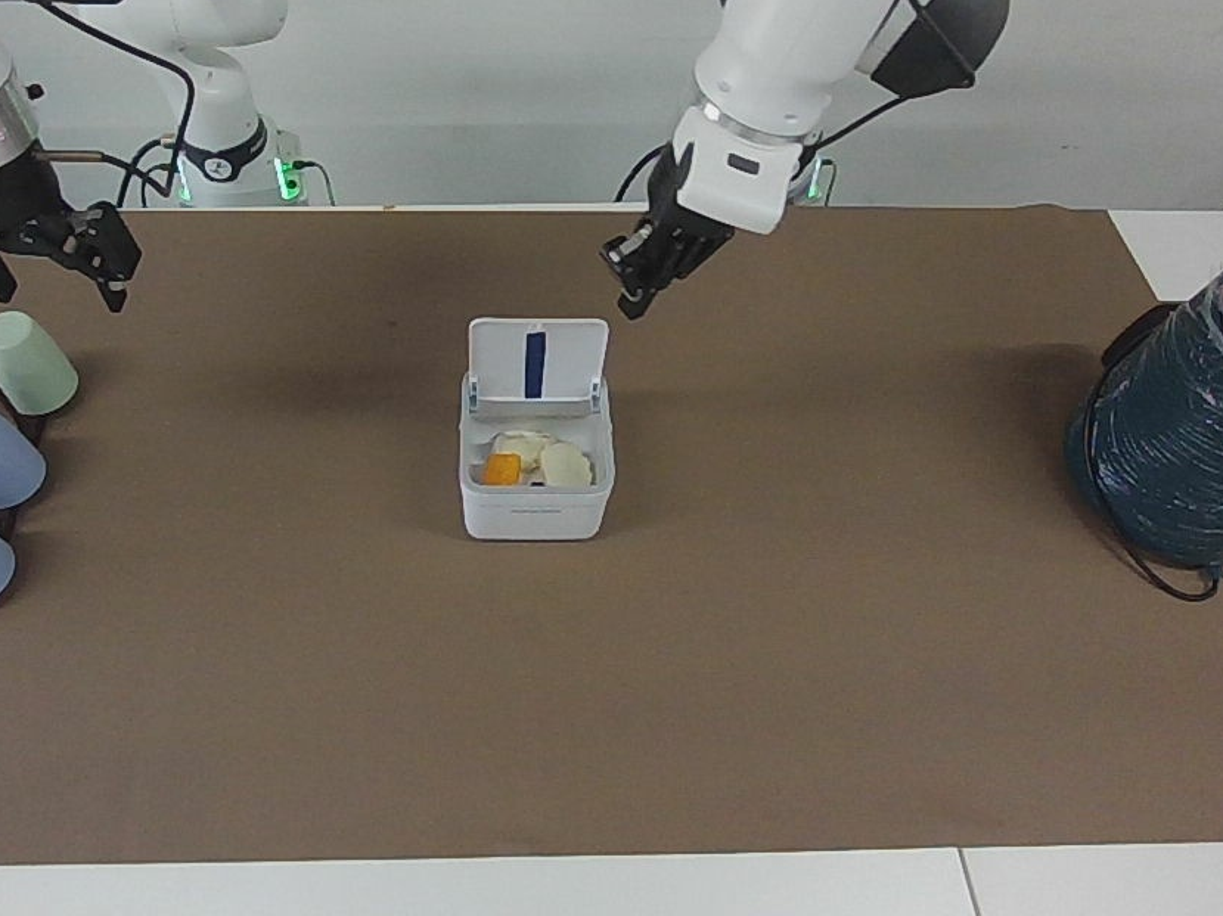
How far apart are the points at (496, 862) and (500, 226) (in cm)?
77.4
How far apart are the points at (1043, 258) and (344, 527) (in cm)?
97.9
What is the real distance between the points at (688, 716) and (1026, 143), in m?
1.73
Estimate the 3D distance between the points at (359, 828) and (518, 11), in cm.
142.0
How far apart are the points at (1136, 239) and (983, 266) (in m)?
0.24
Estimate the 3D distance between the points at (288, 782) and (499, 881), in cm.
20.6
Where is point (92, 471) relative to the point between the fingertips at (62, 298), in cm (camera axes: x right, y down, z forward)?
-9.4, 16.5, 25.4
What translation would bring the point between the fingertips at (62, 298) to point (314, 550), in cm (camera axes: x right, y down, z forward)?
16.1, 24.4, 20.7
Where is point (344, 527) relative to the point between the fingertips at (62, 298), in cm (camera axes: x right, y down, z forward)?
18.8, 22.2, 22.5
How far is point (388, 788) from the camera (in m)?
0.81
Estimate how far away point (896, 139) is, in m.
1.97
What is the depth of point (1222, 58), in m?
1.85
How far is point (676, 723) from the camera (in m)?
0.85
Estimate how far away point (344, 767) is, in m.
0.82
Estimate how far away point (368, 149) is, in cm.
194.4
